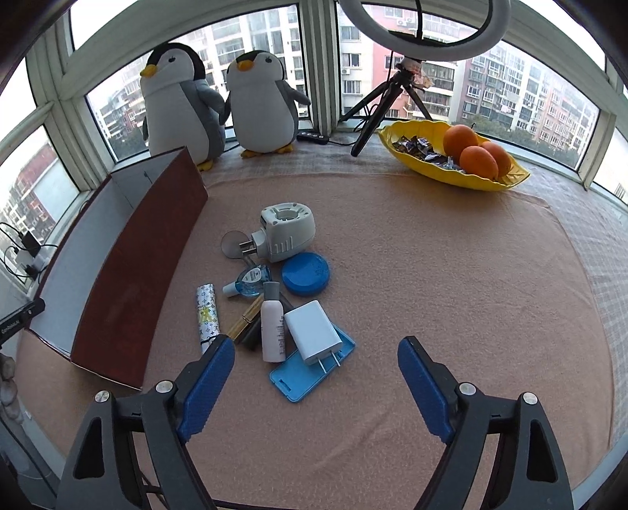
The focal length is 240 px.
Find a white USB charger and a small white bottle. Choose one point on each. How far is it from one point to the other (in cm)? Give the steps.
White USB charger: pixel (317, 340), depth: about 19.5 cm
Small white bottle: pixel (273, 342), depth: about 20.2 cm
Difference in the image plane: about 3.8 cm
Depth difference = 20.2 - 19.5 = 0.7 cm
Distance = sqrt(difference in the image plane^2 + depth difference^2) = sqrt(3.8^2 + 0.7^2) = 3.9 cm
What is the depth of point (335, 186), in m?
0.350
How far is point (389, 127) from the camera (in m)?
0.373
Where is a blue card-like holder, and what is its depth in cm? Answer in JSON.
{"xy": [293, 377], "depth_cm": 20.0}
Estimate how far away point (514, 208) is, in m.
0.310
